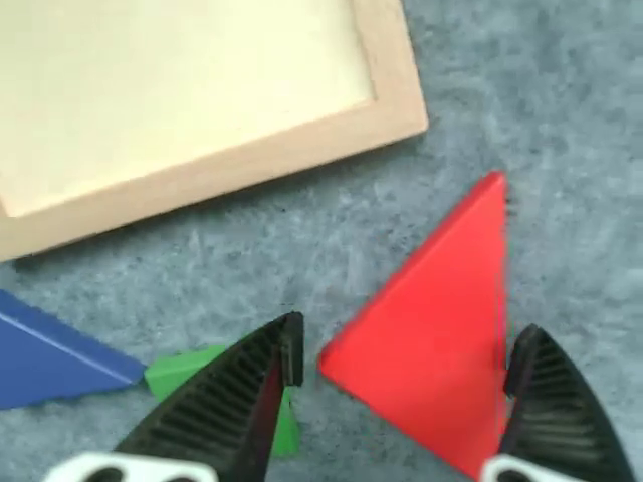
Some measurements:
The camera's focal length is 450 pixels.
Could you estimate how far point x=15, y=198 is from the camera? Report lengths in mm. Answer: roughly 118 mm
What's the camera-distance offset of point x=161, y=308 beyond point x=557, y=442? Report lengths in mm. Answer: roughly 50 mm
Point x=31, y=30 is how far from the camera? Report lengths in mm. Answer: roughly 105 mm
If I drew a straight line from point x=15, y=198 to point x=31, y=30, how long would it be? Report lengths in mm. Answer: roughly 42 mm
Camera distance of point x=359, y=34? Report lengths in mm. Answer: roughly 99 mm
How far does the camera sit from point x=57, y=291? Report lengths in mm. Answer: roughly 130 mm
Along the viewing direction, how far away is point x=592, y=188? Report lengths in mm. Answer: roughly 108 mm
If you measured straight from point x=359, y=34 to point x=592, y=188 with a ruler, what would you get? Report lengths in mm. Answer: roughly 65 mm
